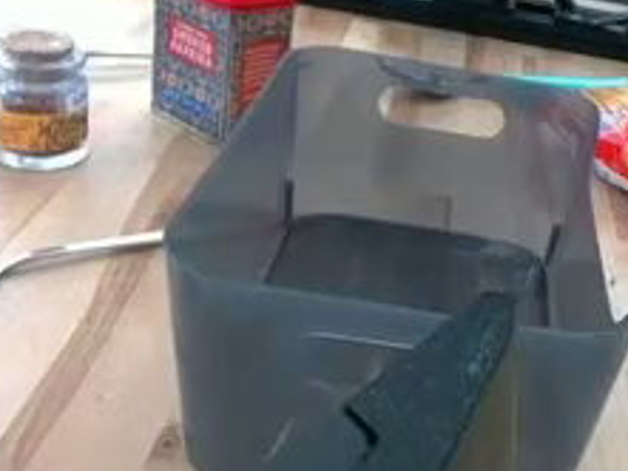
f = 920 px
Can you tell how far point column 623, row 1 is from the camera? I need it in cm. 81.8 cm
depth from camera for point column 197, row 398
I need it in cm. 27.9 cm
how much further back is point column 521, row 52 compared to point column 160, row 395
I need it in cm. 36.1 cm
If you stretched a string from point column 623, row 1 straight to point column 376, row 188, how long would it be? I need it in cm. 49.7 cm
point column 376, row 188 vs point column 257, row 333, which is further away point column 376, row 188
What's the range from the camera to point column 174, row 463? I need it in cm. 31.3 cm
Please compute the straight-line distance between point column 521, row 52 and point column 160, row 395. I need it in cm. 46.1 cm
